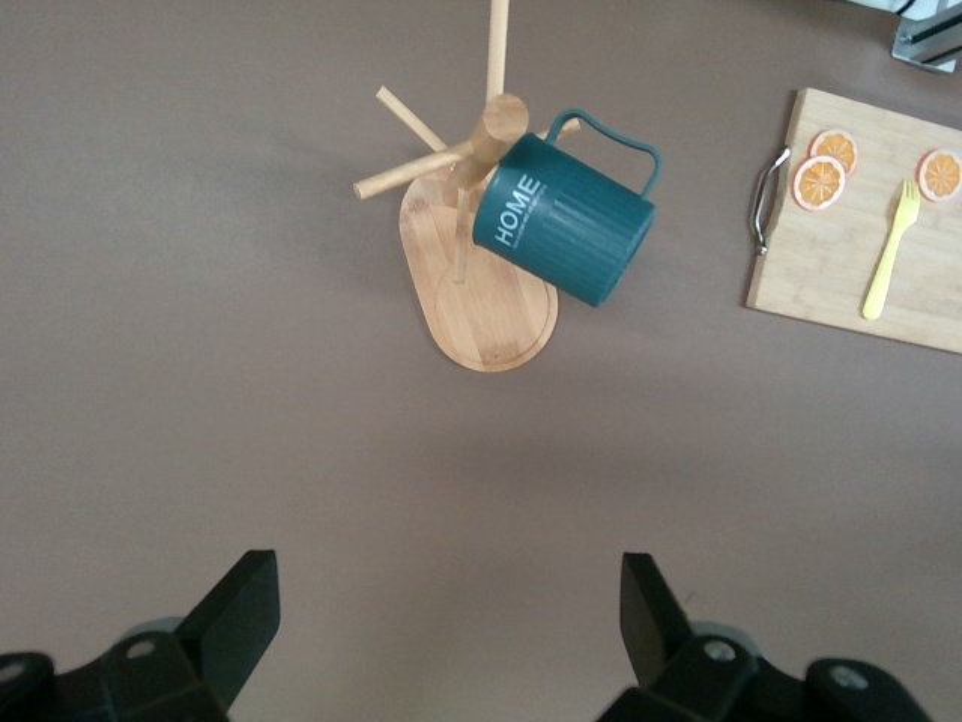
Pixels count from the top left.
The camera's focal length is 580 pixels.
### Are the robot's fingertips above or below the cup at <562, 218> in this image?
below

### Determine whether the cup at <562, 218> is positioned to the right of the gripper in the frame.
yes

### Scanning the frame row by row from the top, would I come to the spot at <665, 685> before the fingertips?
no

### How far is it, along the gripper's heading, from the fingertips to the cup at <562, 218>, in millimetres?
205 millimetres

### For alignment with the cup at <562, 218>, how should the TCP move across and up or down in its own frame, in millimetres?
right: 57 millimetres; up: 136 millimetres

